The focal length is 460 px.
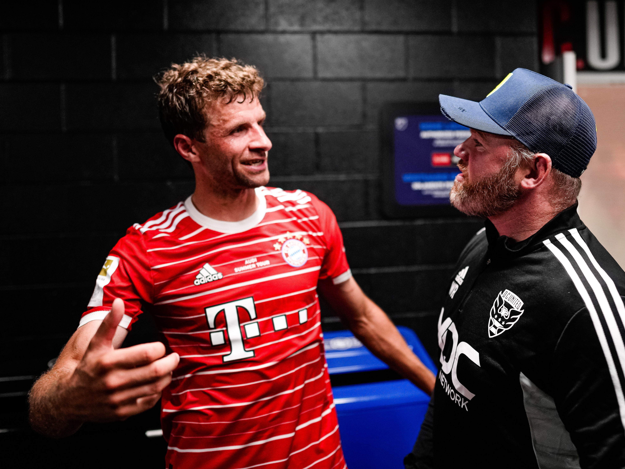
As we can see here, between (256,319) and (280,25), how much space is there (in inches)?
56.2

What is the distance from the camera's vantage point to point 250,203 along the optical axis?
4.16ft

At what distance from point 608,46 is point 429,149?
140cm

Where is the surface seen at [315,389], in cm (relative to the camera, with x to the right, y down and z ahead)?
(1, 41, 123)

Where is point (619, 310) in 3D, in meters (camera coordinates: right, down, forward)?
(0.51, 0.13, 0.74)

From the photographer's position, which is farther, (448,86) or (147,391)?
(448,86)

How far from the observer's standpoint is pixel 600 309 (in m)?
0.75

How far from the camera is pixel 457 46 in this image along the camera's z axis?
6.98ft

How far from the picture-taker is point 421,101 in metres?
2.11

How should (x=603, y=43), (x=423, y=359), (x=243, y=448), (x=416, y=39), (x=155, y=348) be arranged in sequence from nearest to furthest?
1. (x=155, y=348)
2. (x=243, y=448)
3. (x=423, y=359)
4. (x=416, y=39)
5. (x=603, y=43)

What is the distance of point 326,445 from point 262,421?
7.6 inches

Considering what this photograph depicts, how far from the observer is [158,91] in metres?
2.03

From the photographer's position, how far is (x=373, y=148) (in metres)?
2.12

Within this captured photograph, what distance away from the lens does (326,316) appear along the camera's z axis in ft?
7.00

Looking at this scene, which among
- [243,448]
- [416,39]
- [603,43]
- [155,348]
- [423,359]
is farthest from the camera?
[603,43]

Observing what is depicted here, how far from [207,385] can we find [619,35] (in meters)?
2.89

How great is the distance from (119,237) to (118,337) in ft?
3.71

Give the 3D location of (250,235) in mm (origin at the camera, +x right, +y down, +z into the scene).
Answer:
(-163, 3, 1229)

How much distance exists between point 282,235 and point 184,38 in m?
1.22

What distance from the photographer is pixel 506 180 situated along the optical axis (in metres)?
0.92

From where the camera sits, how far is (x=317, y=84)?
2.08 meters

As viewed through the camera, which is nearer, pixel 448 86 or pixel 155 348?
pixel 155 348

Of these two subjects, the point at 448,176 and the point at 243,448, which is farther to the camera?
the point at 448,176
